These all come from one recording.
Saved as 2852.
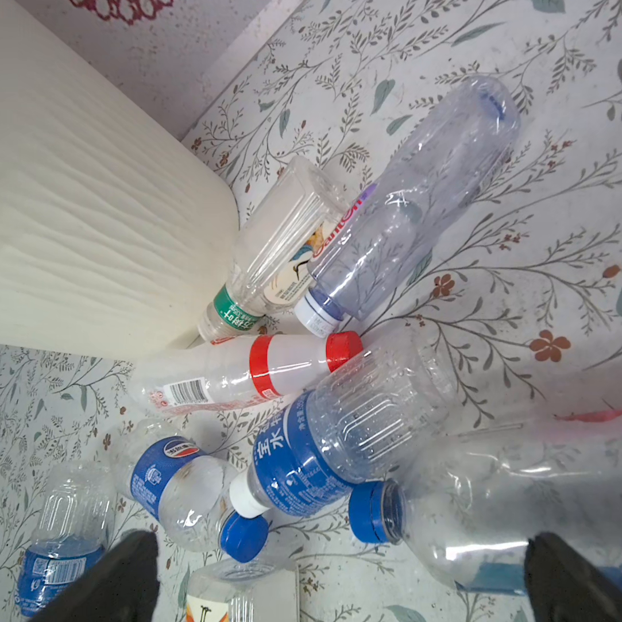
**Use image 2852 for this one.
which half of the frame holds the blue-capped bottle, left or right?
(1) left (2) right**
(1)

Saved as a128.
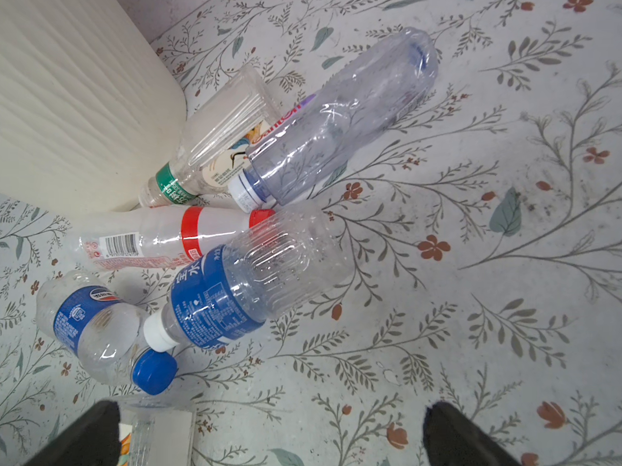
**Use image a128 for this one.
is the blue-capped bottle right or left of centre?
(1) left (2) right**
(1)

